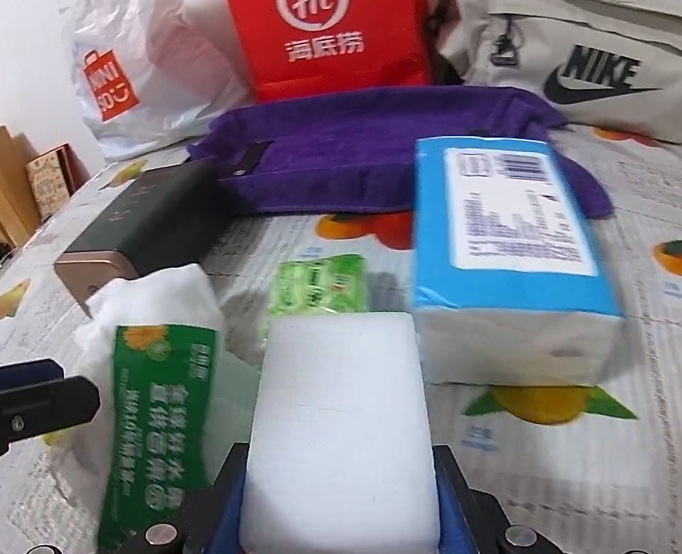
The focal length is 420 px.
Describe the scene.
A gripper holds a white block above a surface with a fruit and newsprint pattern. Around it are a green packet, a blue and white package, a dark box and a green and white item with Chinese text. Behind them are a purple cloth, a white plastic bag, a red bag and a light Nike bag.
depth of the white sponge block seen at (339, 436)
(Unit: meters)
0.106 meters.
Does the spot at pixel (34, 97) lie beyond 0.4 meters of the camera?
Yes.
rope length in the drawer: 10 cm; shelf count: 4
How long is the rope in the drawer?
The rope in the drawer is 10 cm long.
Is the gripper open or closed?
The gripper is partly open, with its jaws on either side of a white block.
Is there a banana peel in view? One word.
No
